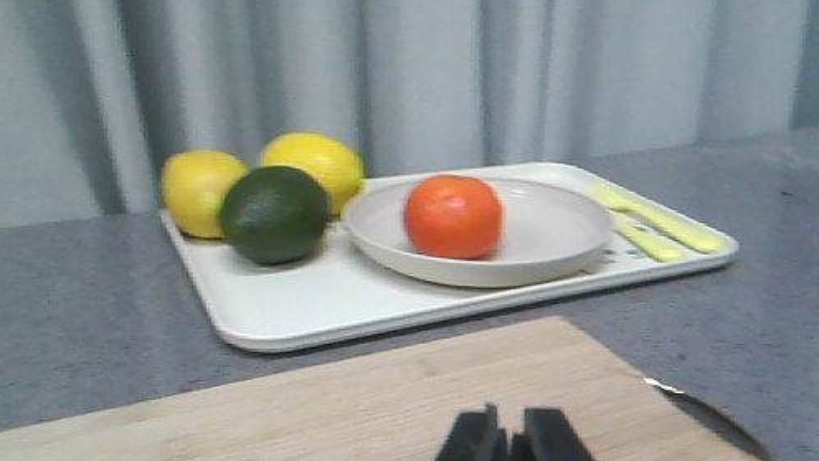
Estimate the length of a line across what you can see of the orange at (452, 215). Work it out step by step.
Actual size ≈ 6.8 cm
Edges: (403, 211), (502, 221)
Apparent size = √((502 − 403)² + (221 − 211)²) = 100 px
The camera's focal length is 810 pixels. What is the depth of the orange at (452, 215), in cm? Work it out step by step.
Depth = focal length × actual size / apparent size = 810 × 6.8 / 100 = 55.1 cm
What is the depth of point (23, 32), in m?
0.580
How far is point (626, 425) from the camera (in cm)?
37.2
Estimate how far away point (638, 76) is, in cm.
91.2
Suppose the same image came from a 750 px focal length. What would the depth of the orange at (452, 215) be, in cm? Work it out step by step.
Depth = focal length × actual size / apparent size = 750 × 6.8 / 100 = 51.0 cm
